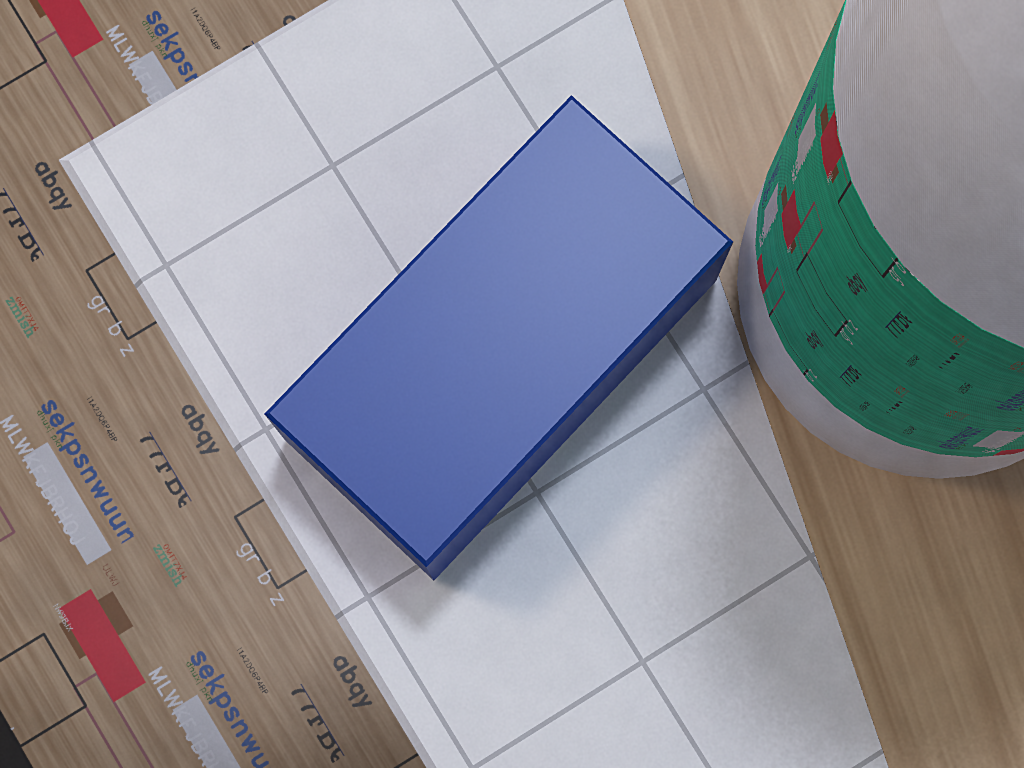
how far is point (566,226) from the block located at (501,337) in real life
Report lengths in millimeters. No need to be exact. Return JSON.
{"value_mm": 27}
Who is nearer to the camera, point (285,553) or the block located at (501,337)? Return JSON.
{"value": "block located at (501,337)"}
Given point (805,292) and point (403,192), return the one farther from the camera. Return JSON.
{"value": "point (403,192)"}
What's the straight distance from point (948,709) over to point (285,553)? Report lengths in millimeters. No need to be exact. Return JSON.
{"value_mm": 803}
